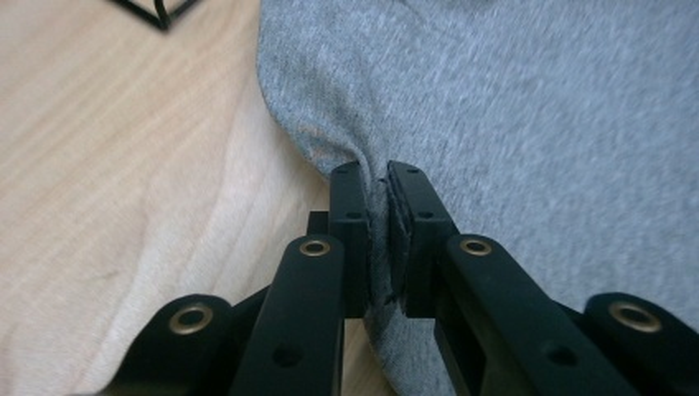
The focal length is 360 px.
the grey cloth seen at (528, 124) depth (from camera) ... 13 centimetres
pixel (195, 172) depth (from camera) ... 12 centimetres
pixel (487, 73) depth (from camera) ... 14 centimetres
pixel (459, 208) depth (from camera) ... 11 centimetres
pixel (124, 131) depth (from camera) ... 13 centimetres
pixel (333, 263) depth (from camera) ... 7 centimetres
